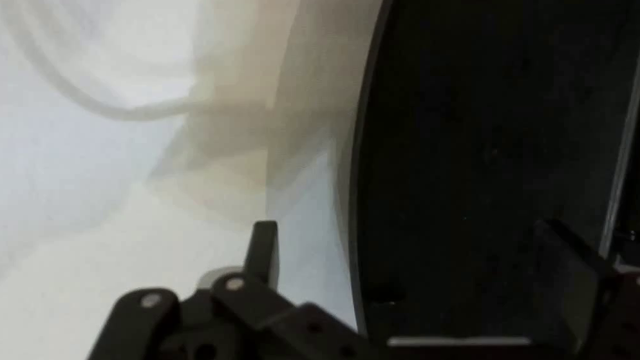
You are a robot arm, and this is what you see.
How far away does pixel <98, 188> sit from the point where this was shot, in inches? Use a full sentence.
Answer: From the lens, pixel <98, 188> is about 9.2 inches away.
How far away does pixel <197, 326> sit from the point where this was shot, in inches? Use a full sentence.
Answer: From the lens, pixel <197, 326> is about 4.3 inches away.
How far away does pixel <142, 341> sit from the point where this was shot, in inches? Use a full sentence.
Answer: From the lens, pixel <142, 341> is about 3.6 inches away.
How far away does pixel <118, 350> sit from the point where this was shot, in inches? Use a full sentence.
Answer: From the lens, pixel <118, 350> is about 3.5 inches away.
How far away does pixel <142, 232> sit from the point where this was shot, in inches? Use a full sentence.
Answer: From the lens, pixel <142, 232> is about 10.0 inches away.
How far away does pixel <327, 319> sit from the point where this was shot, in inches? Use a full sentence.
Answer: From the lens, pixel <327, 319> is about 3.7 inches away.
